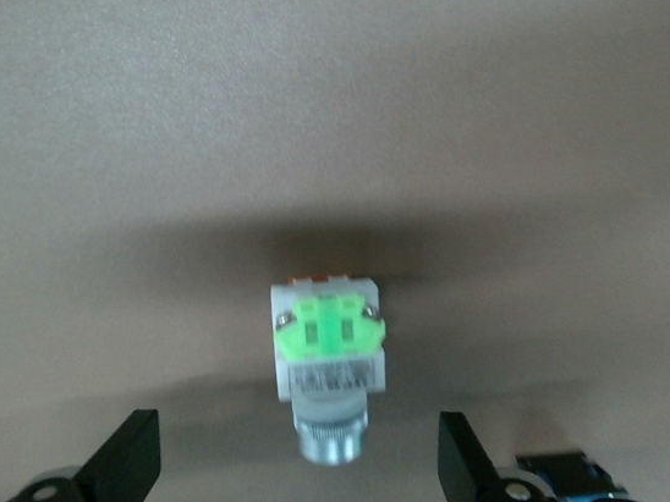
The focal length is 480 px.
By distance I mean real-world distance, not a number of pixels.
distance from the spot at x=461, y=137 to the spot at x=229, y=182 is roughly 0.09 metres
From the viewpoint of this photo, the spot at x=243, y=392 is 0.19 metres away.
The spot at x=154, y=307 and the spot at x=5, y=64 are 0.09 metres apart.
Of the spot at x=545, y=396 and the spot at x=252, y=93, the one sitting further away is the spot at x=545, y=396.
Seen from the camera, the spot at x=5, y=64 lies at a depth of 0.15 metres.
Measured from the camera, the spot at x=229, y=182 is 0.17 metres away.
Between the spot at x=252, y=93 and the spot at x=545, y=396, the distance is 0.17 metres.
